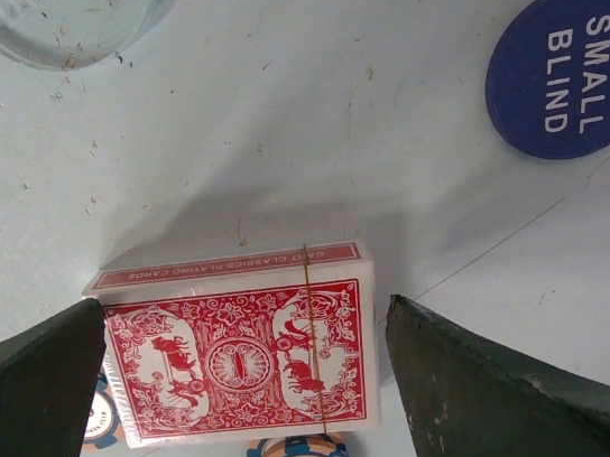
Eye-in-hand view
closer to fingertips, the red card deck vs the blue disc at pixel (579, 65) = the red card deck
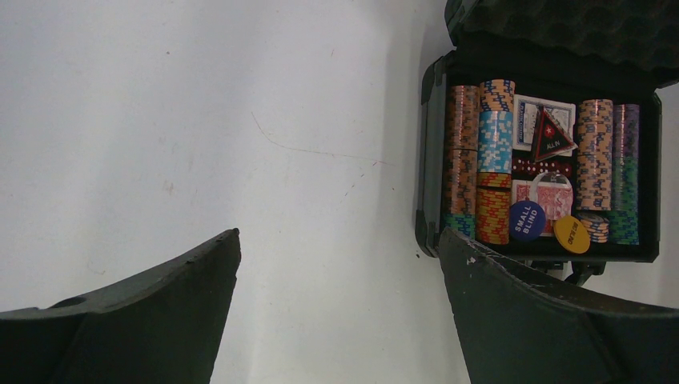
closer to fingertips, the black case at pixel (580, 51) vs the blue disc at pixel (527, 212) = the blue disc
